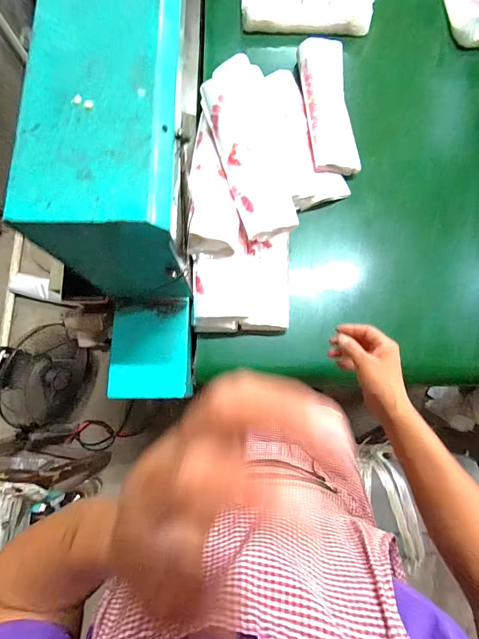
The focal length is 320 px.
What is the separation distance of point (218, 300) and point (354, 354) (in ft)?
0.81

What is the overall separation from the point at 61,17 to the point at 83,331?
43.1cm

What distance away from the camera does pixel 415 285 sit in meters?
0.62

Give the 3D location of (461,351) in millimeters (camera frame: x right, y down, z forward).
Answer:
(430, 61, 616)

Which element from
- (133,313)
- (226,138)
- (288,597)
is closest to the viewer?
(288,597)

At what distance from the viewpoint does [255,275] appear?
23.13 inches

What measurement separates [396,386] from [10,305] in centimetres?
134.2

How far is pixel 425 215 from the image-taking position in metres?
0.64

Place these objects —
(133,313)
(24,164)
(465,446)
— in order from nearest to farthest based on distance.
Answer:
(24,164)
(133,313)
(465,446)

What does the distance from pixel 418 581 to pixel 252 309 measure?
721mm

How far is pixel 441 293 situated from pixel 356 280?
0.558 feet

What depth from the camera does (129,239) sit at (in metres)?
0.46

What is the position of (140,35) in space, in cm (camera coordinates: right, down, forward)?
(-9.7, -27.7, 31.2)

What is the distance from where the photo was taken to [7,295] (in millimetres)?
1194

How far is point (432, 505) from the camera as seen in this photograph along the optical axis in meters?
0.35

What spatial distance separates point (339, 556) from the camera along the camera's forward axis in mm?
242

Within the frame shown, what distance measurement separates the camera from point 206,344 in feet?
1.95

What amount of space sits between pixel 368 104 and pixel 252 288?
478 mm

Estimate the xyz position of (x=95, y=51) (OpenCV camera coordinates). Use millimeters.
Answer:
(-138, -257, 305)

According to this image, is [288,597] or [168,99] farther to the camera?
[168,99]

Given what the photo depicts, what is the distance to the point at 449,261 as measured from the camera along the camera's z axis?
24.46 inches

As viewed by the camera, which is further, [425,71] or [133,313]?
[425,71]
